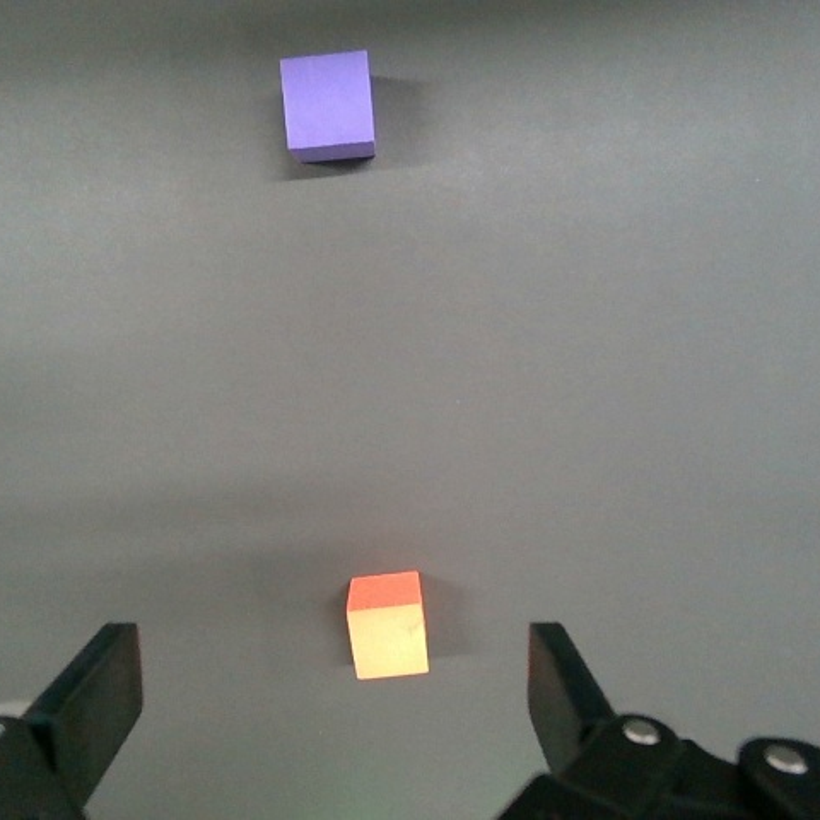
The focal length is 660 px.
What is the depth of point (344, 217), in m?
0.526
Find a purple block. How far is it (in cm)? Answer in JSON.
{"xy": [328, 105], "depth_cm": 45.8}
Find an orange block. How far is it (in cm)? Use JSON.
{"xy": [388, 626], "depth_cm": 53.4}
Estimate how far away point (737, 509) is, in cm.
56.0
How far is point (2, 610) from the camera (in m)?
0.612
